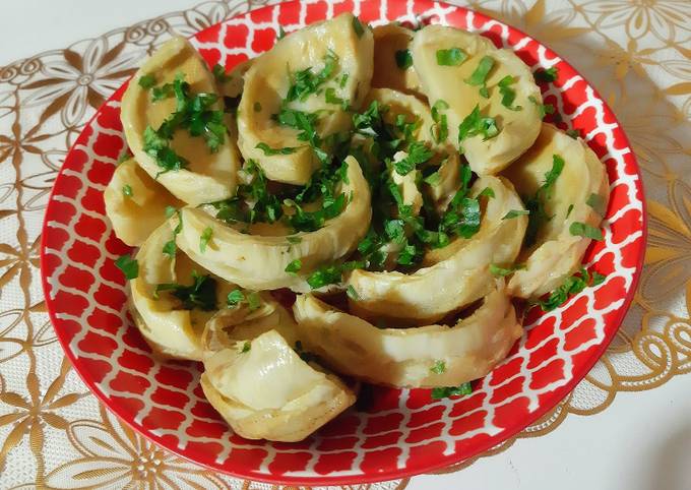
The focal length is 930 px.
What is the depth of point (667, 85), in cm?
53.1
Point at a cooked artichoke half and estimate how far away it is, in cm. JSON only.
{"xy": [411, 345], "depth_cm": 37.2}
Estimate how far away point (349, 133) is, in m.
0.435
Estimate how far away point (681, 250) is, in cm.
46.3
